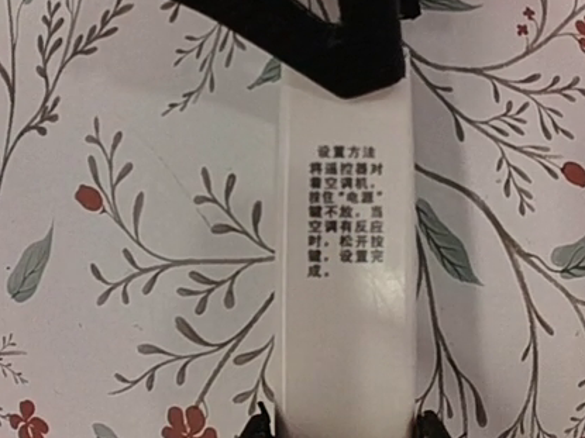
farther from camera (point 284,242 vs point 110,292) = point 110,292
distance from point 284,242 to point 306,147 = 0.020 m
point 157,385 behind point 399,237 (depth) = 0.044 m
